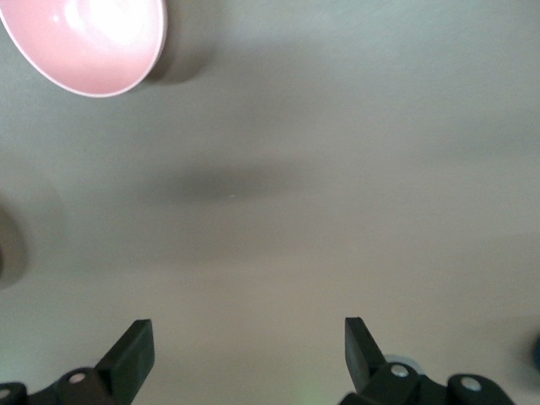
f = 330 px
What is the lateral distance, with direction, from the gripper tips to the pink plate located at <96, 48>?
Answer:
About 6.0 inches to the left, I think.
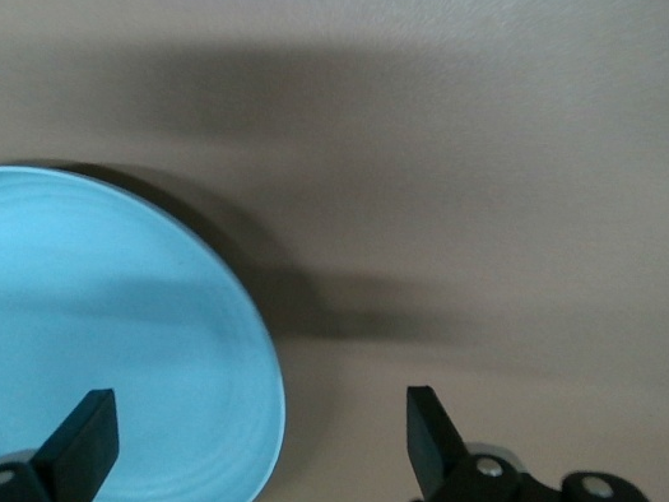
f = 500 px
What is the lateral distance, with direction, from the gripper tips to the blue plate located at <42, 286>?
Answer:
About 4.1 inches to the left, I think.
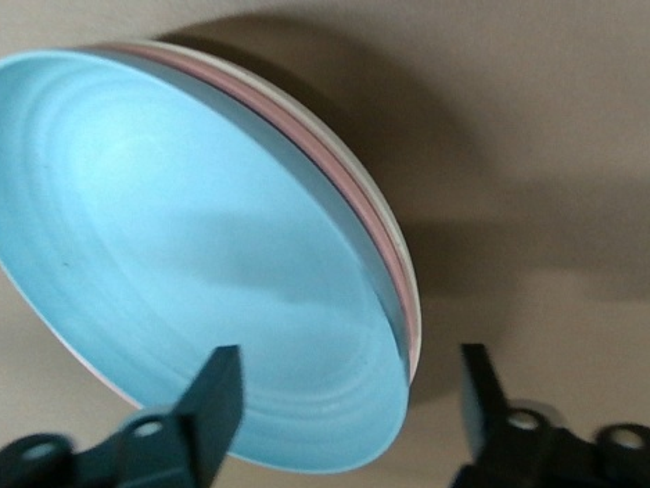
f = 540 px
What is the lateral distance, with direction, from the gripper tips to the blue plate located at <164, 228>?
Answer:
About 3.1 inches to the left, I think.
